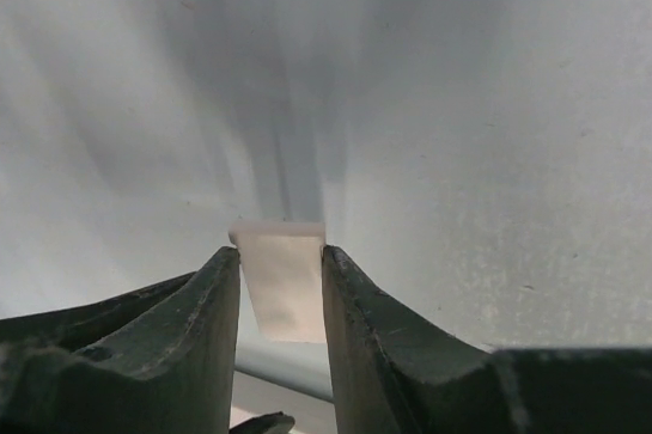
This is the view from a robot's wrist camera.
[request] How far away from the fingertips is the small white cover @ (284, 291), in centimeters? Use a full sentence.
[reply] Distance from the claw tips to the small white cover @ (284, 291) is estimated at 1.5 cm.
